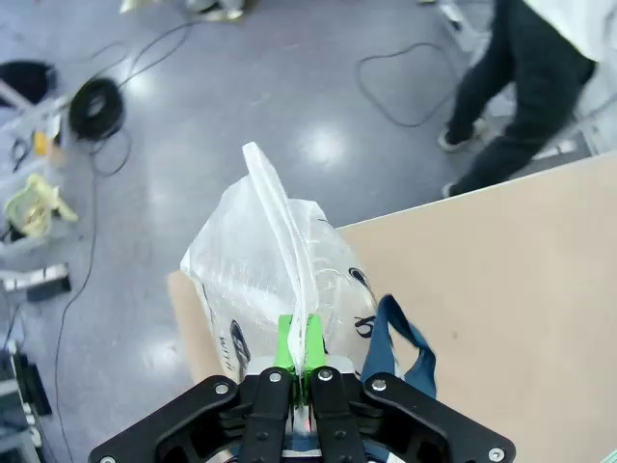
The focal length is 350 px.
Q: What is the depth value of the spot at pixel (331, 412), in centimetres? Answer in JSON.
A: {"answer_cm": 8.9}
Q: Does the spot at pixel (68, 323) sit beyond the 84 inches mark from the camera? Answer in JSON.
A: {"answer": false}
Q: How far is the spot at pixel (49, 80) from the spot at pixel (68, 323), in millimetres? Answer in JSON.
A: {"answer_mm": 1449}
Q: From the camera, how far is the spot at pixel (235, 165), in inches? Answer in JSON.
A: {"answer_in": 55.6}
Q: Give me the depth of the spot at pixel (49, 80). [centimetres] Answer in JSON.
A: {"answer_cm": 155.9}
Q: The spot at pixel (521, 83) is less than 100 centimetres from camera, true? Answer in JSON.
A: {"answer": true}
